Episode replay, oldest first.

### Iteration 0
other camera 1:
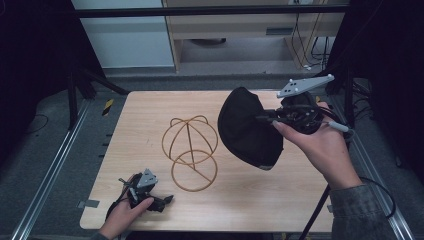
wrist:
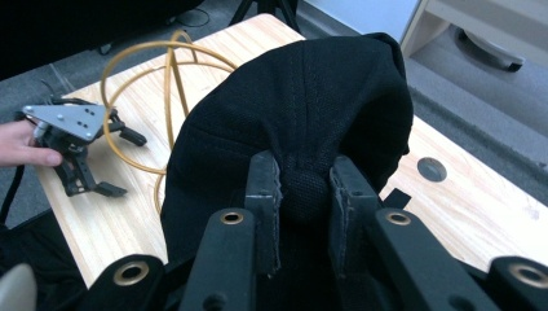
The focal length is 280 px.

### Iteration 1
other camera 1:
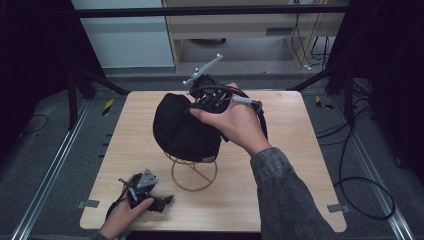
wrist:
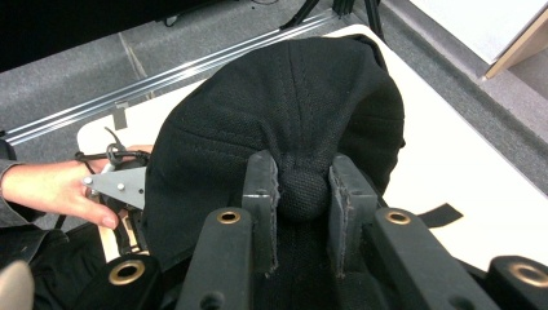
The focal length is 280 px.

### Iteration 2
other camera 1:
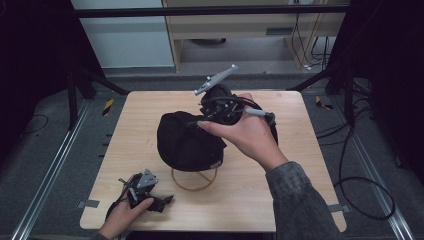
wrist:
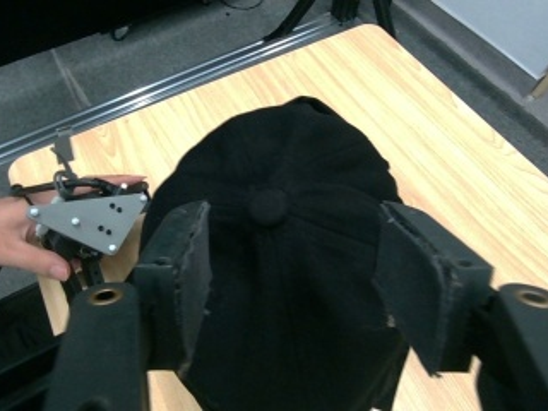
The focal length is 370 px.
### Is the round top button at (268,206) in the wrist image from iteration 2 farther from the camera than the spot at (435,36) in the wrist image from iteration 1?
no

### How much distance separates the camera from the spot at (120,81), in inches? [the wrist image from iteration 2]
55.9 inches

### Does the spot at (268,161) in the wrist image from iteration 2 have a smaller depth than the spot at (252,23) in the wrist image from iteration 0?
yes

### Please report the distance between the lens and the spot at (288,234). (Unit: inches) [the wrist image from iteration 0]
3.9 inches

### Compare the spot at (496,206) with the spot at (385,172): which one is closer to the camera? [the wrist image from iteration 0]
the spot at (385,172)

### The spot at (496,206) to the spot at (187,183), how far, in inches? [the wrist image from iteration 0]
20.1 inches

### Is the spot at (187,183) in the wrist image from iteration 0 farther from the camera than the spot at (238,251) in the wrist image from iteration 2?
no

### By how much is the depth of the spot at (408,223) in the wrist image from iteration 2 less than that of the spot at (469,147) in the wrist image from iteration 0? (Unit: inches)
47.7 inches

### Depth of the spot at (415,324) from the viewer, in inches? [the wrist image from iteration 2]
3.4 inches

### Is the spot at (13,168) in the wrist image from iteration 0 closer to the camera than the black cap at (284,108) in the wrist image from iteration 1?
no

